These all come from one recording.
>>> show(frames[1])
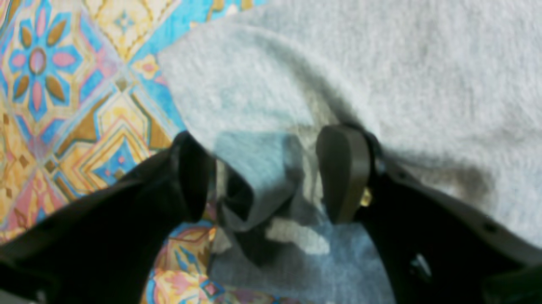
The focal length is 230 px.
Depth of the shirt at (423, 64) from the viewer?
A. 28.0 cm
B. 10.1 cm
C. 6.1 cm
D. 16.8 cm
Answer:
B
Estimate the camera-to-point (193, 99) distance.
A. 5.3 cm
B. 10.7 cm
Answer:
B
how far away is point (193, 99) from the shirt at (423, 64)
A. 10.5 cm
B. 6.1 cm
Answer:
A
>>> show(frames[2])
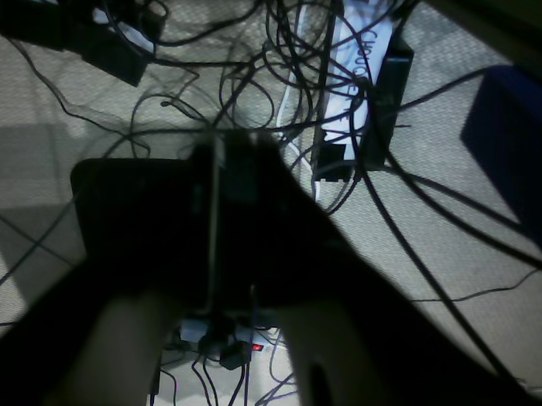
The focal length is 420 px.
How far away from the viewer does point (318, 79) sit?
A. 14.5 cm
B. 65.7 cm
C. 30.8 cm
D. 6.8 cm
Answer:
B
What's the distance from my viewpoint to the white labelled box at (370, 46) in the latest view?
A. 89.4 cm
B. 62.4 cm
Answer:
B
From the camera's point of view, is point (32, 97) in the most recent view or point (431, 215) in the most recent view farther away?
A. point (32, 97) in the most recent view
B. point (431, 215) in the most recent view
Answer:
B
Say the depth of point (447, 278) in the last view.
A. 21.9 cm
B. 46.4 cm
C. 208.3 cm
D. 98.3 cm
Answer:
D
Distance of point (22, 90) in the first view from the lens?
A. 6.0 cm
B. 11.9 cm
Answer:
B
